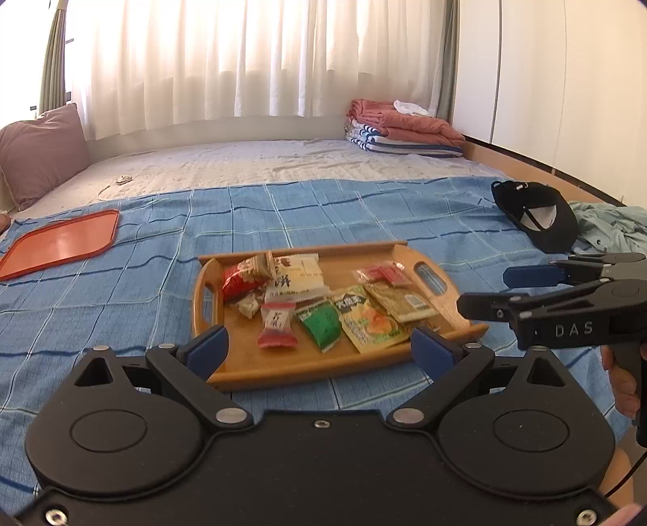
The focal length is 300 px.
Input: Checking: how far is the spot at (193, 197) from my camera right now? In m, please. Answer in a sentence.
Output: From the viewpoint of this photo, the spot at (193, 197) is 0.731 m away.
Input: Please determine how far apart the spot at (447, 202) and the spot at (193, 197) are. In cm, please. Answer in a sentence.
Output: A string stretched from the spot at (447, 202) to the spot at (193, 197) would measure 66.3 cm.
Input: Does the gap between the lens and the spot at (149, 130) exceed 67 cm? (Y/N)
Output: Y
